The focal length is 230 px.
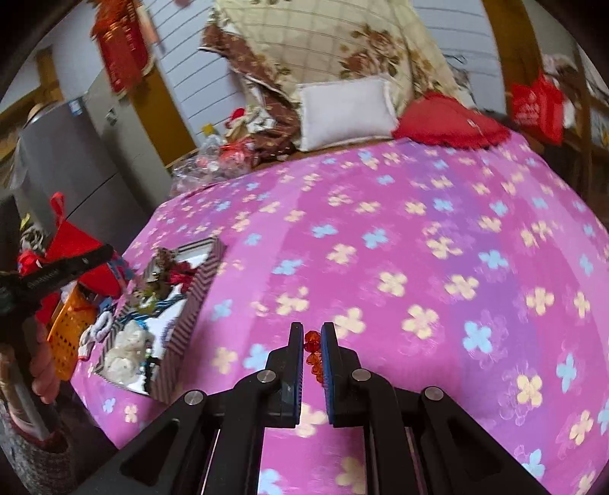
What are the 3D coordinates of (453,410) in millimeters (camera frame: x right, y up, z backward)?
(47, -45, -55)

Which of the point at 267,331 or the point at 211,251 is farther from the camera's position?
the point at 211,251

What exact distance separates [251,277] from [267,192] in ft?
1.044

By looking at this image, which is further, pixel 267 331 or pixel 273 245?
pixel 273 245

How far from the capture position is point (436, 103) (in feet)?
1.897

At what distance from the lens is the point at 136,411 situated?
245 mm

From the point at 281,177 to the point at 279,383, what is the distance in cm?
65.7

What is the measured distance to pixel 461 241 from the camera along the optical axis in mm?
285

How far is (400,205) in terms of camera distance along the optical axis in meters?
0.386

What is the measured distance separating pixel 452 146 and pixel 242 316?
26.49 inches

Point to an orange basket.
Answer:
(70, 331)

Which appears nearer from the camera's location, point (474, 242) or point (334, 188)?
point (474, 242)

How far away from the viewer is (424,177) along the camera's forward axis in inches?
16.96

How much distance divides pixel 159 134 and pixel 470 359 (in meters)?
1.740

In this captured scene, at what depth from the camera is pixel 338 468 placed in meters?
0.154

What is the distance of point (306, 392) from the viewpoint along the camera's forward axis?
0.220 m

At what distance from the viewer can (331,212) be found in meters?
0.435

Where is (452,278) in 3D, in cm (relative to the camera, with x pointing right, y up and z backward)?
(18.1, -1.1, -25.2)
